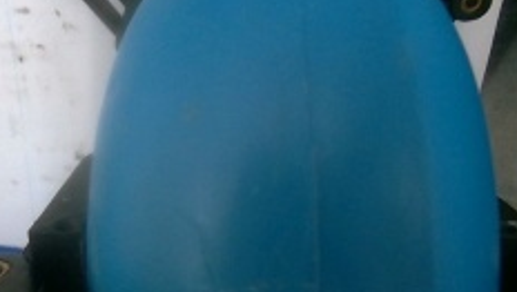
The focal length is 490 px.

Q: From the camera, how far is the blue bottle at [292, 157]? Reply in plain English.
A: That's 0.067 meters.
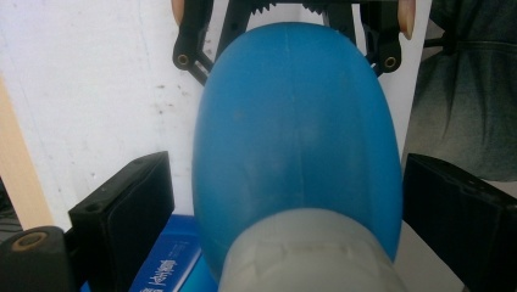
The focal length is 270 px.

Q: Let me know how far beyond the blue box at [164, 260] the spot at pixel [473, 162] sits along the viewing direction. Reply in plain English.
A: It's 0.106 meters deeper.
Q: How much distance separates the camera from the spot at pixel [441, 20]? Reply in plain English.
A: The camera is 0.420 meters from the spot at pixel [441, 20].
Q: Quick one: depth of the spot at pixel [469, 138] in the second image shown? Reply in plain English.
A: Around 0.387 meters.
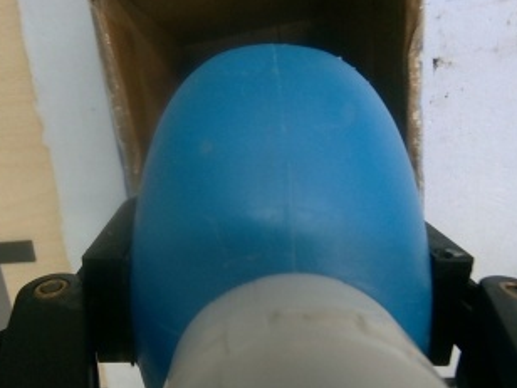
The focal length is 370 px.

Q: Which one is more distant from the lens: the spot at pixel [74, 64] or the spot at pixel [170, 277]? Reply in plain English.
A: The farther one is the spot at pixel [74, 64].
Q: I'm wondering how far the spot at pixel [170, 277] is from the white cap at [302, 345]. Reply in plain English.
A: About 0.029 meters, straight-line.
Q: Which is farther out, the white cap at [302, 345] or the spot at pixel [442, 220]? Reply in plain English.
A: The spot at pixel [442, 220] is the more distant one.
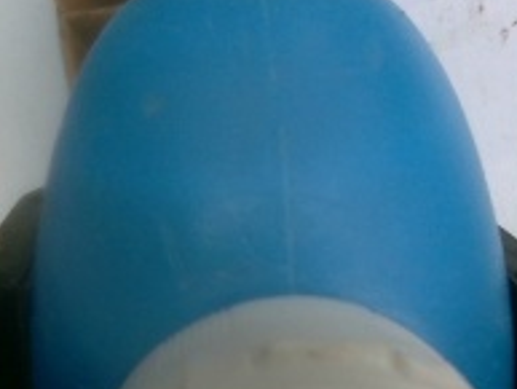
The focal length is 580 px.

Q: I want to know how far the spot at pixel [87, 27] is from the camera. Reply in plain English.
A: It's 0.264 meters away.
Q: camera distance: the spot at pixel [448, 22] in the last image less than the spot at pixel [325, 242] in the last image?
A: no
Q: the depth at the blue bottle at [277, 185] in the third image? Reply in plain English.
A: About 0.068 meters.
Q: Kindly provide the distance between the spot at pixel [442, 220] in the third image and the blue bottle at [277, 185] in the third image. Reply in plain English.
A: Looks like 0.267 meters.
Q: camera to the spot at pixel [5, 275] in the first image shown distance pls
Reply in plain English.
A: Maybe 0.069 meters.
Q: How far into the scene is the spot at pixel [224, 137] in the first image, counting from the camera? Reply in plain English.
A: Maybe 0.067 meters.
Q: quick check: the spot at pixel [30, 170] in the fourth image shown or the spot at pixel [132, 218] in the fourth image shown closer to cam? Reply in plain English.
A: Looks like the spot at pixel [132, 218] in the fourth image shown.
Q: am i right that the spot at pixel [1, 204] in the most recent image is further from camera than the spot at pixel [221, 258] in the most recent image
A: yes
